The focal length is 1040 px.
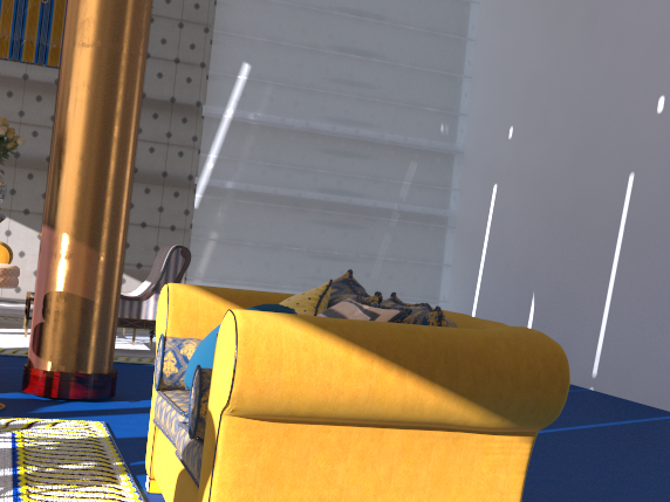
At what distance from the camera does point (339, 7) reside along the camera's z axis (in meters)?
13.2

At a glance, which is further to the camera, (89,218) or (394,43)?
(394,43)

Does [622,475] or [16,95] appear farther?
[16,95]

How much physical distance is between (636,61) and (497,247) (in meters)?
3.24

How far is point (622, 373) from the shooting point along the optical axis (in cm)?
960

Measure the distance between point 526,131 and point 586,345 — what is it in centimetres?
295

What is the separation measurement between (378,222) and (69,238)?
7.41m

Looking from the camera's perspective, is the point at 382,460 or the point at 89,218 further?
the point at 89,218

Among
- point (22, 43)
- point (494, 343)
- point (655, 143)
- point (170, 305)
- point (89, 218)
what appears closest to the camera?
point (494, 343)

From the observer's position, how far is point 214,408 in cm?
284

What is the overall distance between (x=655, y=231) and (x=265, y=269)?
525cm

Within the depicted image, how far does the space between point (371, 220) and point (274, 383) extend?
35.0 feet

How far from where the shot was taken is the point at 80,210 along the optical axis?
247 inches

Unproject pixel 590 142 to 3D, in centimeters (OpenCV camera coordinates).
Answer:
(265, -113, 1060)

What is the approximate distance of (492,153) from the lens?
42.2ft

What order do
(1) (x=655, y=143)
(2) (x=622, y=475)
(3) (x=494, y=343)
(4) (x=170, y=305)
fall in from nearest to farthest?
1. (3) (x=494, y=343)
2. (4) (x=170, y=305)
3. (2) (x=622, y=475)
4. (1) (x=655, y=143)

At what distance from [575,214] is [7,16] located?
6708mm

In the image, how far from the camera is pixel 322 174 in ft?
43.1

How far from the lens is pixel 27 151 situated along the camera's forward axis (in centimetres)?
1227

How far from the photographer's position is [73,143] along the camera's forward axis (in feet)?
20.7

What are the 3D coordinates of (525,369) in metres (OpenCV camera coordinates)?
(0.54, 0.34, 2.91)

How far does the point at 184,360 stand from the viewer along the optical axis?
13.0 ft

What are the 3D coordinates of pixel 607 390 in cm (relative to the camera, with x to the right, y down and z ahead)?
(262, 134, 981)
